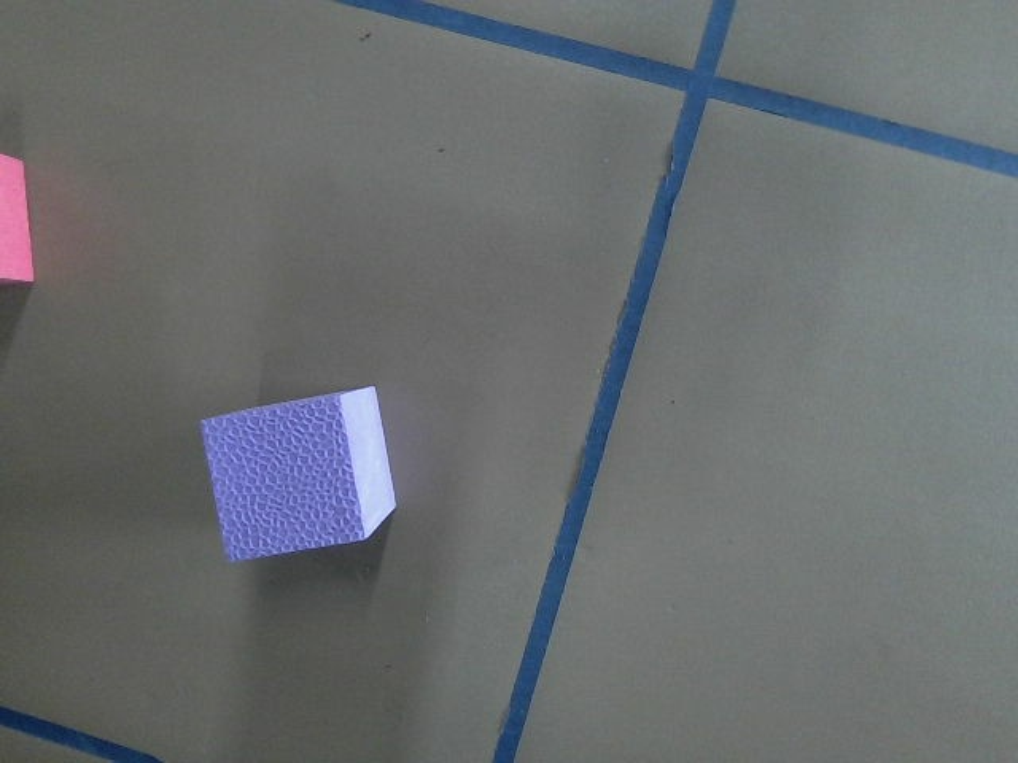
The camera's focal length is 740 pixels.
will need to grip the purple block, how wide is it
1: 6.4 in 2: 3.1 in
2: 3.1 in
